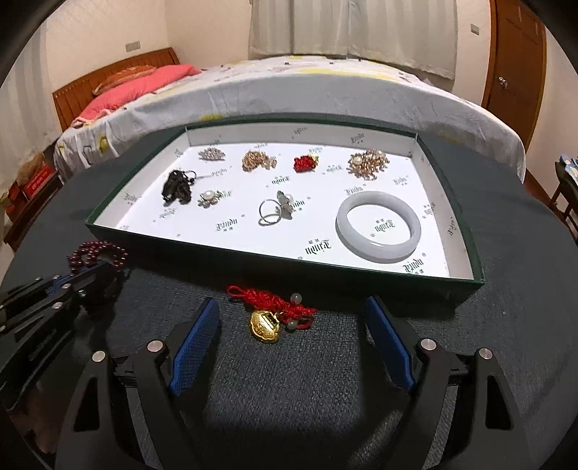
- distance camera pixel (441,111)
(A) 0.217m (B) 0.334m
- (B) 0.334m
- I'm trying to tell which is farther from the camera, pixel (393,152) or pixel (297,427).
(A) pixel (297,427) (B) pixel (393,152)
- (B) pixel (393,152)
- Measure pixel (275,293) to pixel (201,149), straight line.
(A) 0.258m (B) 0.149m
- (A) 0.258m
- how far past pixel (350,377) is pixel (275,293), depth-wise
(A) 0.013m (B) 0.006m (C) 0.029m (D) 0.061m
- (C) 0.029m
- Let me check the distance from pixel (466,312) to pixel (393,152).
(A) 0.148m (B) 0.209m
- (B) 0.209m
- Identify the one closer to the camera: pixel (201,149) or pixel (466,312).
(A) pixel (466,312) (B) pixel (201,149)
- (A) pixel (466,312)
